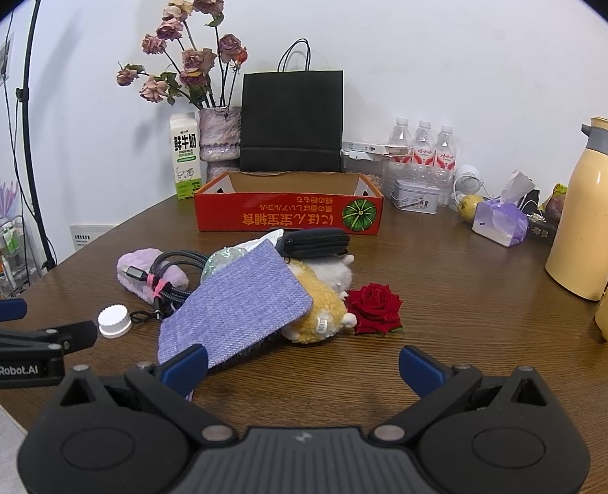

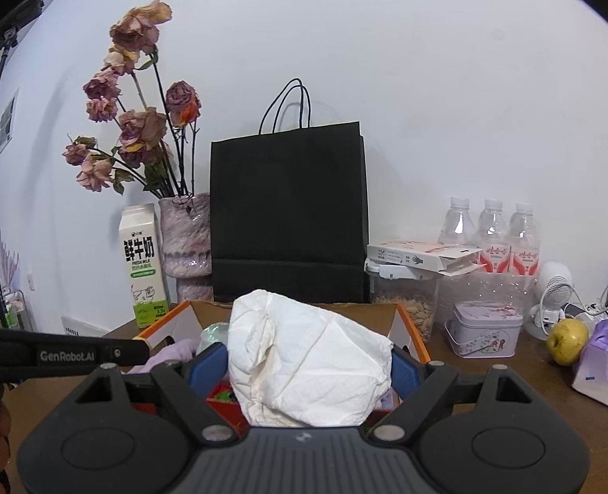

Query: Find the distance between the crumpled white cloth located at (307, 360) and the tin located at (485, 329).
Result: Roughly 33.8 cm.
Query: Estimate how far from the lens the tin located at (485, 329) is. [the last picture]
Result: Roughly 33.9 cm.
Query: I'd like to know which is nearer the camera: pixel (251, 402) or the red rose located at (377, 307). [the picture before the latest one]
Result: Pixel (251, 402).
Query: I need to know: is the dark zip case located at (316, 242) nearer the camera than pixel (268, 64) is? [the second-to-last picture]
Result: Yes.
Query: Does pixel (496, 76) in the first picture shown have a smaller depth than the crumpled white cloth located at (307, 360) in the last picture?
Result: No.
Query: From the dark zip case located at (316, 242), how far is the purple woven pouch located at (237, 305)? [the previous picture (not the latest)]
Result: Roughly 9.9 cm.
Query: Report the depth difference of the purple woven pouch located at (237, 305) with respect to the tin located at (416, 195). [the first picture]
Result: Roughly -41.8 cm.
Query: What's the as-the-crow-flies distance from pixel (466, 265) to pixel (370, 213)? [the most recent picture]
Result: Roughly 19.8 cm.
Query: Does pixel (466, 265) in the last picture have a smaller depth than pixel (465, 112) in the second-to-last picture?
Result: Yes.
